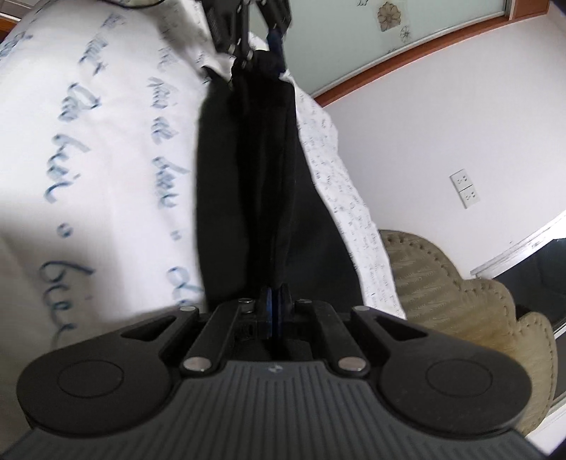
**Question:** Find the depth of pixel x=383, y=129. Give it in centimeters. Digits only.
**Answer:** 120

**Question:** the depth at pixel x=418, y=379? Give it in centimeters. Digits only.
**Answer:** 5

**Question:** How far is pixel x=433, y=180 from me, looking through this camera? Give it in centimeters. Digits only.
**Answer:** 106

